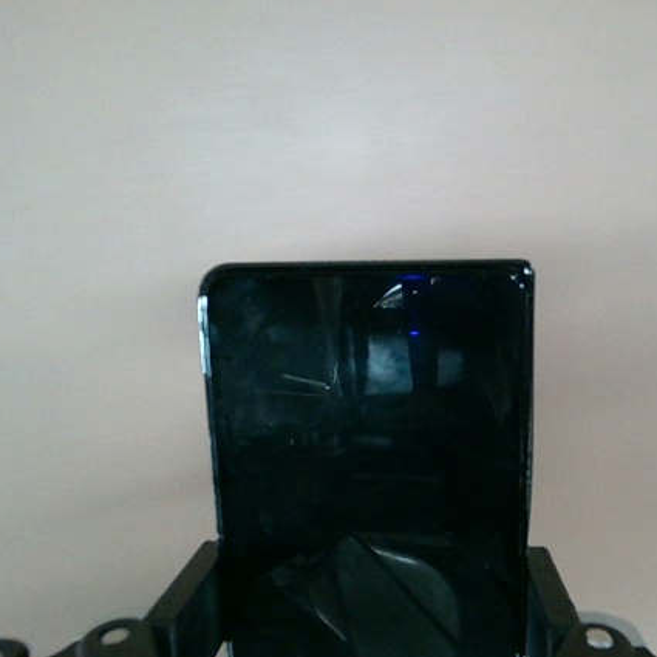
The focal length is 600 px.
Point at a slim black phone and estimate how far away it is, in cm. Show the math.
Position in the image: (368, 384)
Endpoints: (215, 482), (529, 482)
Span in pixels = 529 − 215 = 314 px
Physical span ≈ 6.8 cm
Depth = focal length × physical span / span in pixels = 600 × 6.8 / 314 = 13.0 cm
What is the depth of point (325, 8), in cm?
25.3
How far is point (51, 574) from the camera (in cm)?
29.8
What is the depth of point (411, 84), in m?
0.26
